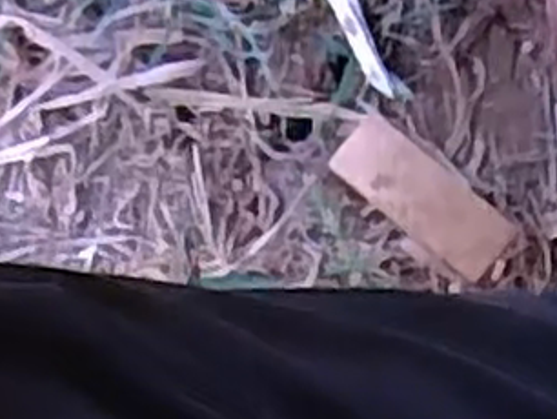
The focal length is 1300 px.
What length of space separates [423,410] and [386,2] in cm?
31.1

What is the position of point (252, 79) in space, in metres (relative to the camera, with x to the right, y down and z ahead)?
(-0.012, -0.062, 0.635)

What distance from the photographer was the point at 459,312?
18.14 inches

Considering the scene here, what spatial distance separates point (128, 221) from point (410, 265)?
134 mm

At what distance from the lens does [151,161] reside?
0.63m

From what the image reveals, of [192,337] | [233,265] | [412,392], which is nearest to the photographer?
[192,337]

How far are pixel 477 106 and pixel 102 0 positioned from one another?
18.5cm

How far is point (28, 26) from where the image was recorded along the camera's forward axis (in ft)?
2.02

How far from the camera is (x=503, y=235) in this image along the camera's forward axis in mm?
619

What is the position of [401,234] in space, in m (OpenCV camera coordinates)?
(0.059, 0.012, 0.624)

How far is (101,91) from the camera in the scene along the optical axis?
2.033 ft

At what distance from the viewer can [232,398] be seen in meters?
0.33

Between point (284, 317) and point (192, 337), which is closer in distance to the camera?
point (192, 337)

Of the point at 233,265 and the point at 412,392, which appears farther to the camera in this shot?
the point at 233,265

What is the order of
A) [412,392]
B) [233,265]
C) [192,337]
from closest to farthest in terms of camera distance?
[192,337] → [412,392] → [233,265]

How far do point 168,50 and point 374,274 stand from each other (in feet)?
0.47

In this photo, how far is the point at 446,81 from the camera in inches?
24.97

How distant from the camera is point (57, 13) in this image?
624mm

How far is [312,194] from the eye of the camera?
2.050 ft

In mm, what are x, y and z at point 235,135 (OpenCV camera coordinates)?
(-20, -35, 640)

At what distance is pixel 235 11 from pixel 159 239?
0.378 ft

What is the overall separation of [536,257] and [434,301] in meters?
0.17
